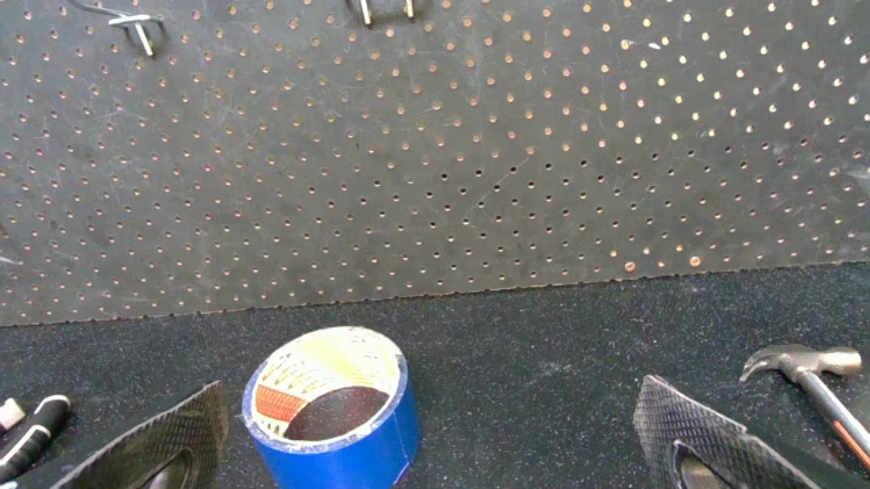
<question>Gripper needs to go left or right to reach the hammer @ (809, 378)?</question>
<answer>right</answer>
<question>Determine whether the tape roll @ (331, 406) is within 90 mm of the end-effector fingertips. Return a boolean.</question>
<answer>false</answer>
<question>How far to go forward till I'm level with the hammer @ (809, 378)? Give it in mm.</question>
<answer>117 mm</answer>
